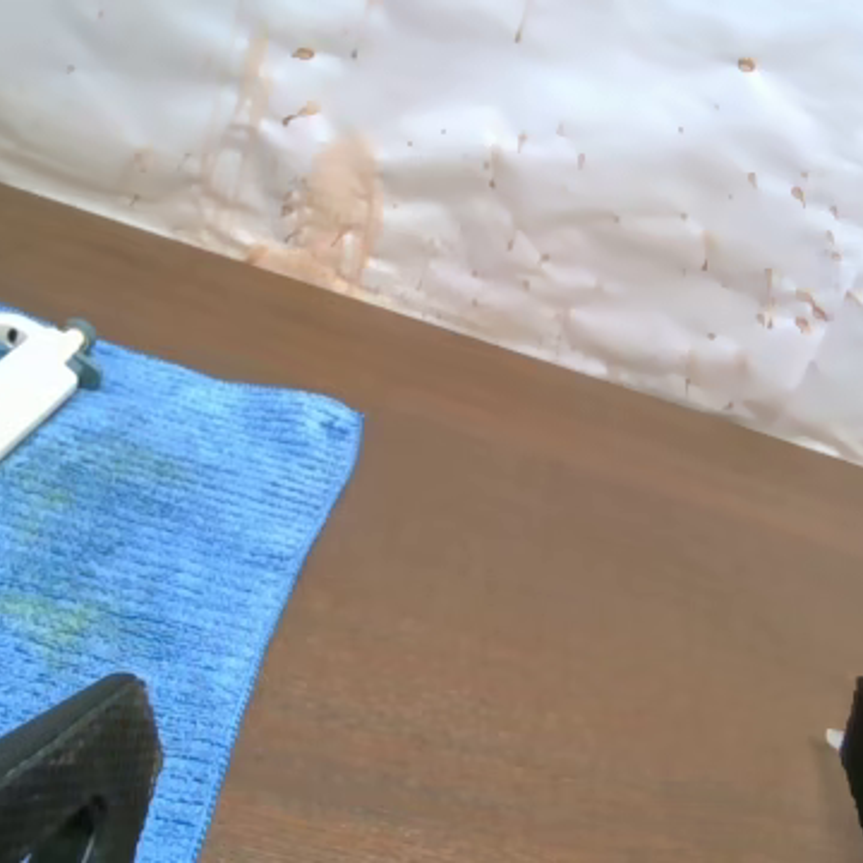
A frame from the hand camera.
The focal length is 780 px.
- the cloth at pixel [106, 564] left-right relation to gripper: left
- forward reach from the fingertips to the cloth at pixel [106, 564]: 0.172 m
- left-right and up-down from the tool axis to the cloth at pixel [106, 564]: 0.161 m to the left, then 0.109 m down
